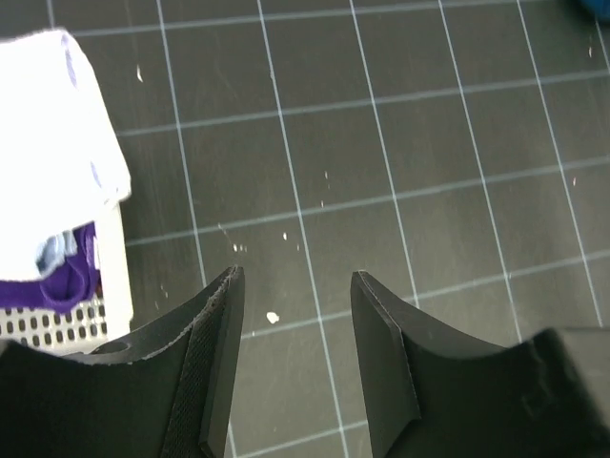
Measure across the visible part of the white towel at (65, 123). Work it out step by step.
True size ~ 12.8 cm
Edges: (65, 31), (65, 230)
Apparent size = 230 - 31 = 199 px
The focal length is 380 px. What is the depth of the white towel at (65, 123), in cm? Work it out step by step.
Depth = focal length * true size / apparent size = 380 * 12.8 / 199 = 24.4 cm
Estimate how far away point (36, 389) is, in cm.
3.8
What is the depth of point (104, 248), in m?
0.251
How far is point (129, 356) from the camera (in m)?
0.064
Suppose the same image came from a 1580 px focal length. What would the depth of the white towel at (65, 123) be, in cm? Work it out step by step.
Depth = focal length * true size / apparent size = 1580 * 12.8 / 199 = 101.6 cm
